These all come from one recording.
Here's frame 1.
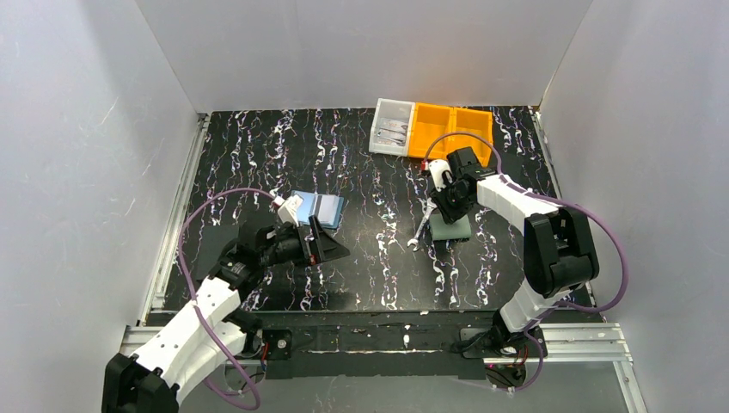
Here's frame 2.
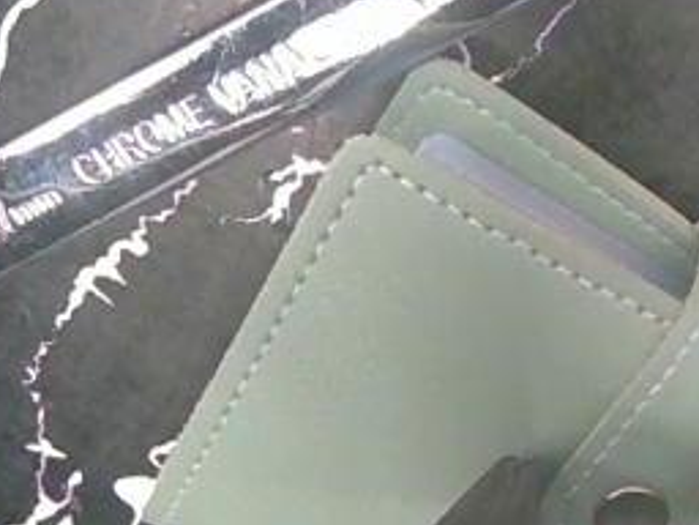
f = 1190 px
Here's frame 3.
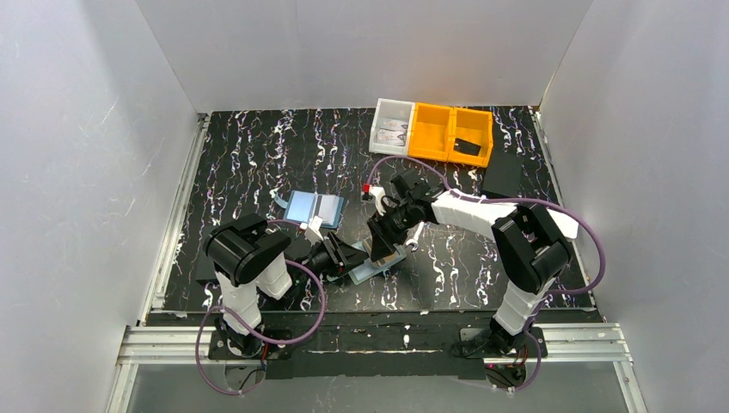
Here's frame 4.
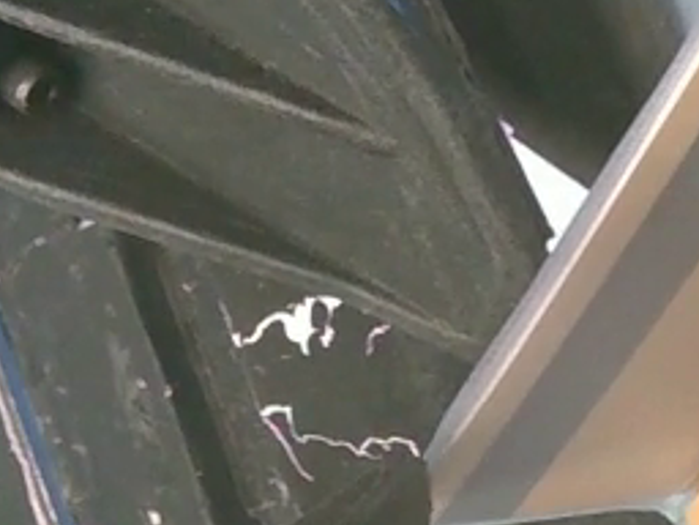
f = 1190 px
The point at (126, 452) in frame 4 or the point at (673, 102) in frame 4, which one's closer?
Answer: The point at (673, 102) in frame 4
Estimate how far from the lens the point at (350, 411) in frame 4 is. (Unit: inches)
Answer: Approx. 10 in
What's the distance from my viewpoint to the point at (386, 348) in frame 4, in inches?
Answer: Approx. 10 in
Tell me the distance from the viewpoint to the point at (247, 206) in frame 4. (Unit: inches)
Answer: Approx. 6 in
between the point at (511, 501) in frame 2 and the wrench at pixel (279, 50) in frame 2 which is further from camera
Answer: The wrench at pixel (279, 50) in frame 2
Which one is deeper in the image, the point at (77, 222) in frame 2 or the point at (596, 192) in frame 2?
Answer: The point at (77, 222) in frame 2
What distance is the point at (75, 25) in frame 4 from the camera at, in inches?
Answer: Approx. 6 in
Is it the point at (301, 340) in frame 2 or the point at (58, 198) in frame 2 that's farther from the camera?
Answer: The point at (58, 198) in frame 2
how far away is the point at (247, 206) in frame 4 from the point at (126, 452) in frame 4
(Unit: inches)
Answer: Approx. 7 in
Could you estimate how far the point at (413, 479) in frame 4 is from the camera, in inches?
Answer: Approx. 5 in
